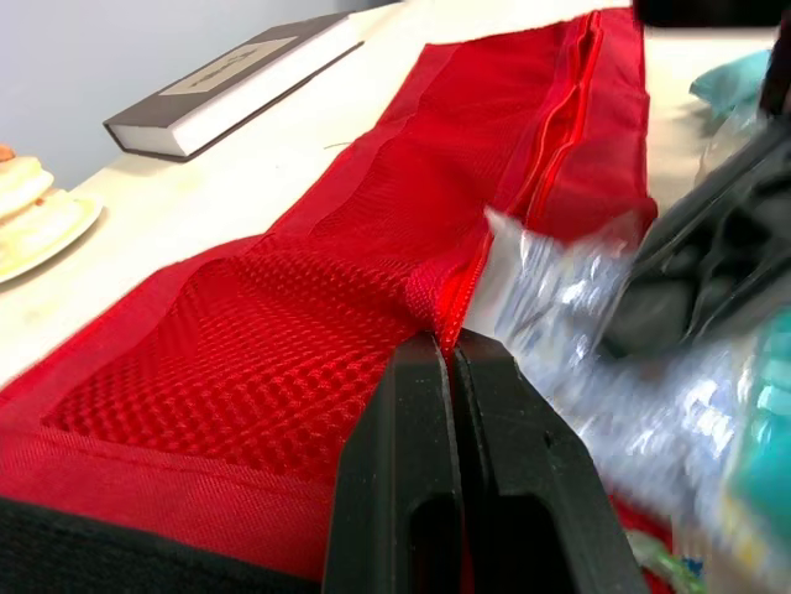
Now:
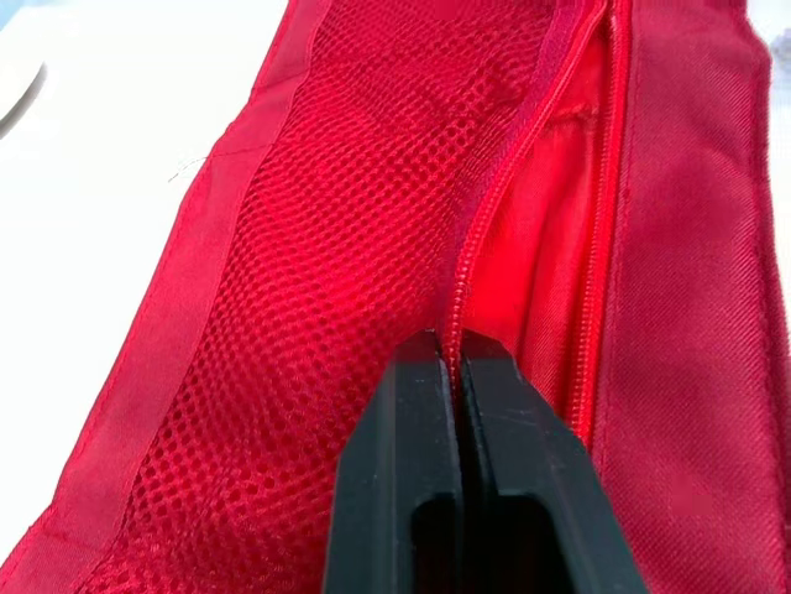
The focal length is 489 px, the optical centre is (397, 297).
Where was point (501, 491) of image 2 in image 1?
on the gripper
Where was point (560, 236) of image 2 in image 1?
hidden
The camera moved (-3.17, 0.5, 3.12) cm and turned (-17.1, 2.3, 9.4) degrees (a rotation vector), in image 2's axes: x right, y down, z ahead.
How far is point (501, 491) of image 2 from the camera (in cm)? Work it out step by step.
In image 1: it moves with the camera, so can't triangulate
Depth by eye: about 5.7 cm
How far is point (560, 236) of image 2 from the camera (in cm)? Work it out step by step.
In image 1: hidden, so can't triangulate
Depth by eye: about 11.0 cm
